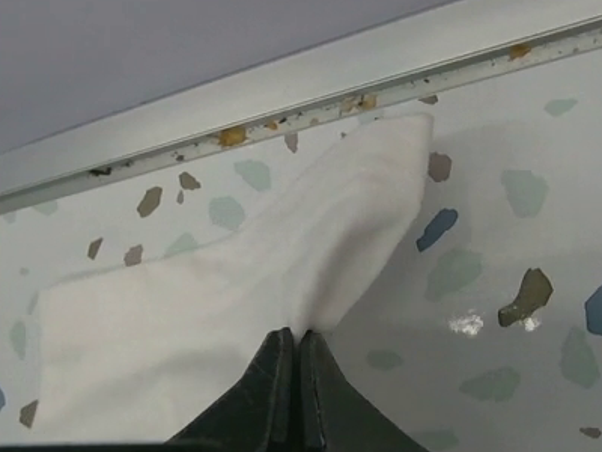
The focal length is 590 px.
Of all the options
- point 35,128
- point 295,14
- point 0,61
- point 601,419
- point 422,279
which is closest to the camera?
point 601,419

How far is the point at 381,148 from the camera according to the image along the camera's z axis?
162mm

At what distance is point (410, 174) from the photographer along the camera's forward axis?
161 mm

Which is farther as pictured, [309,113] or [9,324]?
[9,324]

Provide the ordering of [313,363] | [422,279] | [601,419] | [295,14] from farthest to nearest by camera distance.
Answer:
[295,14] > [422,279] > [601,419] > [313,363]

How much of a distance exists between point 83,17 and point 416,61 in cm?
12.2

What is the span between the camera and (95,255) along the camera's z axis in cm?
24.0

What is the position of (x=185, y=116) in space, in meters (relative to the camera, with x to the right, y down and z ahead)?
(-0.044, -0.041, 0.231)

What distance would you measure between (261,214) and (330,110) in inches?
1.70

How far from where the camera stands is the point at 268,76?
217mm

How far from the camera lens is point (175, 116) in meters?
0.23

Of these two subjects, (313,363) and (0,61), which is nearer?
(313,363)

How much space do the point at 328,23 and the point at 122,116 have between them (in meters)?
0.09

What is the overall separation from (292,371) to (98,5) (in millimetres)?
166

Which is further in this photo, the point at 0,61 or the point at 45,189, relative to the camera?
the point at 45,189

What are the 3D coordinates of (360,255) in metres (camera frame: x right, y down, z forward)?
(0.016, 0.008, 0.161)

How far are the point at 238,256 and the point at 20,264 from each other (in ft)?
0.37

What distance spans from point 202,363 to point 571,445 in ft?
0.40

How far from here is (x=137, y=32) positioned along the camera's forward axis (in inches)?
8.86

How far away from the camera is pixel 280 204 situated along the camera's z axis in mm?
203

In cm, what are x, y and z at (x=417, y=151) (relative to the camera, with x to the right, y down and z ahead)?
(3.2, -2.0, 16.2)

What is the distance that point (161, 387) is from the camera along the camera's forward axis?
0.707 ft

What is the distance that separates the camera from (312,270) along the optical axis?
15.9 cm
